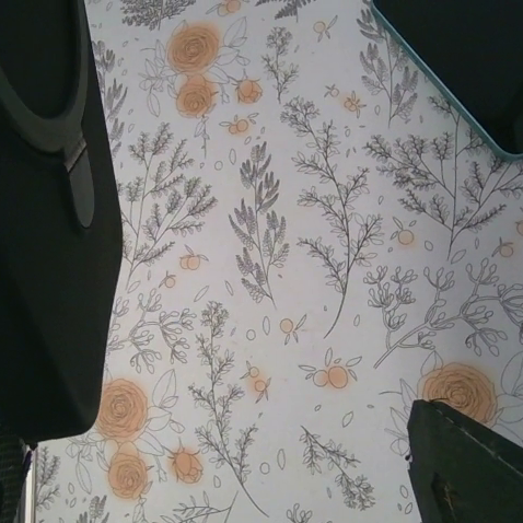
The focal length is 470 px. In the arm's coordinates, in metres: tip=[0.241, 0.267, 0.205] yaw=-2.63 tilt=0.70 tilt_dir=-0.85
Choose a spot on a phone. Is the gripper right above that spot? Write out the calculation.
Phone: at (520, 81)
Where the gripper would land: (282, 397)
Error right in the image ≈ 0.147 m
Error up in the image ≈ 0.181 m
Image right, in the arm's axes = (cos(yaw), sin(yaw)) = (cos(-2.63), sin(-2.63)) = (-0.872, -0.490)
Image up, in the arm's axes = (-sin(yaw), cos(yaw)) = (0.490, -0.872)
Move = error right × image right + error up × image up = 0.147 × (-0.872, -0.490) + 0.181 × (0.490, -0.872) = (-0.039, -0.230) m
Goal = tip + move = (0.241, 0.267) + (-0.039, -0.230) = (0.202, 0.037) m
Length of the move = √((-0.039)² + (-0.230)²) = 0.233 m
Lined up (within 0.02 m)? 0.233 ≥ 0.02, so no
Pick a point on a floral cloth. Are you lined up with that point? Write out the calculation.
Floral cloth: at (371, 268)
Where the gripper would land: (282, 397)
Error right in the image ≈ 0.056 m
Error up in the image ≈ 0.076 m
Image right, in the arm's axes = (cos(yaw), sin(yaw)) = (cos(-2.63), sin(-2.63)) = (-0.872, -0.490)
Image up, in the arm's axes = (-sin(yaw), cos(yaw)) = (0.490, -0.872)
Move = error right × image right + error up × image up = 0.056 × (-0.872, -0.490) + 0.076 × (0.490, -0.872) = (-0.012, -0.094) m
Goal = tip + move = (0.241, 0.267) + (-0.012, -0.094) = (0.229, 0.173) m
Length of the move = √((-0.012)² + (-0.094)²) = 0.095 m
Lined up (within 0.02 m)? 0.095 ≥ 0.02, so no
